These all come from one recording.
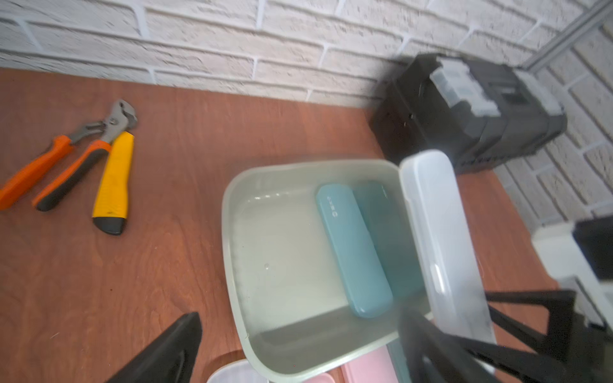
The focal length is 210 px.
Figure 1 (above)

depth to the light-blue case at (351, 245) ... 14.4 inches
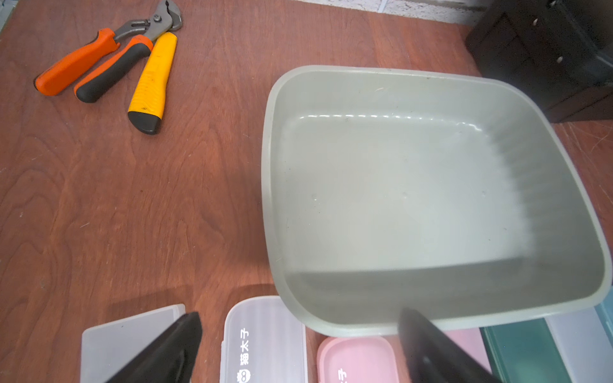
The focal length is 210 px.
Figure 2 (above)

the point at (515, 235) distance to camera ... 10.5 inches
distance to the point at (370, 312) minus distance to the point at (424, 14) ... -8.8 inches
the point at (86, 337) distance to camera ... 6.8 inches
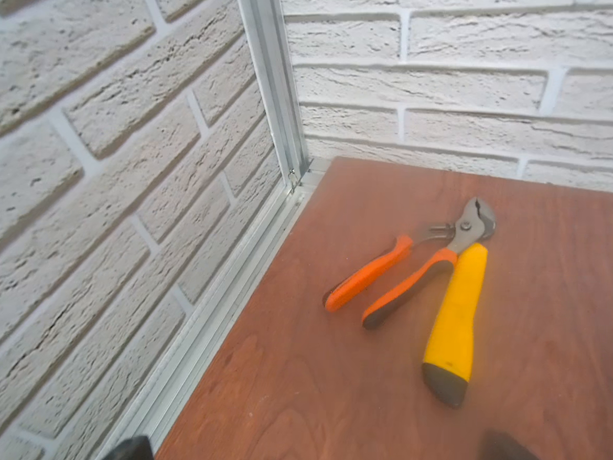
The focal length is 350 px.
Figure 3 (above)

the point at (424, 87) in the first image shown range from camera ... 15.6 inches
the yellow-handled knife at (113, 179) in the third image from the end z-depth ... 11.8 inches
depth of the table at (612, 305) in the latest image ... 11.3 inches
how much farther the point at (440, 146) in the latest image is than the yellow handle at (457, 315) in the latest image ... 6.0 inches
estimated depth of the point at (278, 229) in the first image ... 13.9 inches
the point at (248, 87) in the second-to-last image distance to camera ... 11.8 inches
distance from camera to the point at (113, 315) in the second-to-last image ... 7.8 inches
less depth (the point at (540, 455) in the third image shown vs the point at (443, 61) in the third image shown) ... The point at (540, 455) in the third image shown
